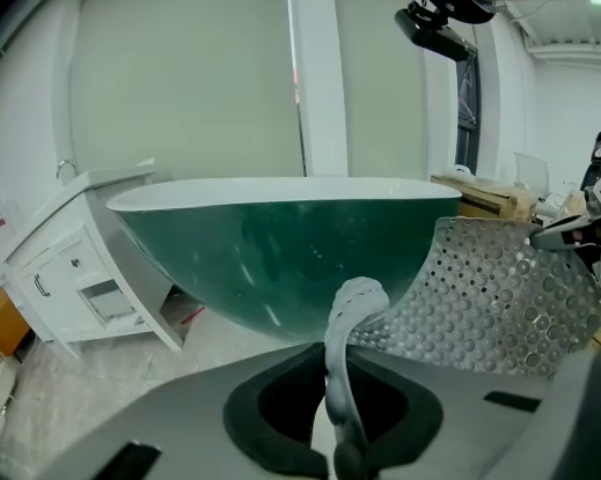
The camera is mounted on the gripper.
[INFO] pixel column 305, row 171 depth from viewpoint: 1.110 m
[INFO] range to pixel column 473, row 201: 0.572 m
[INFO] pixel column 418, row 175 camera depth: 1.240 m
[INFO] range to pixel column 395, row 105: 1.003 m
